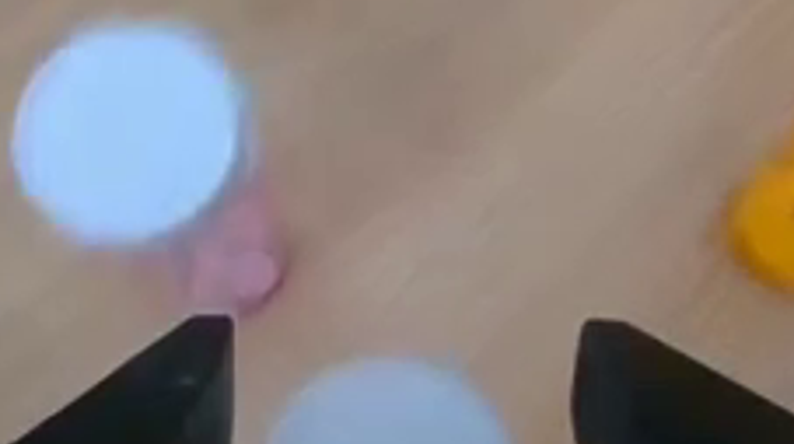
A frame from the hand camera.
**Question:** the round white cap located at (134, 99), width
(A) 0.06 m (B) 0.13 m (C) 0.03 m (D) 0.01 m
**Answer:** C

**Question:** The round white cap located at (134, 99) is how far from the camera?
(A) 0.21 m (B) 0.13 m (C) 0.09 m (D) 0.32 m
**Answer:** B

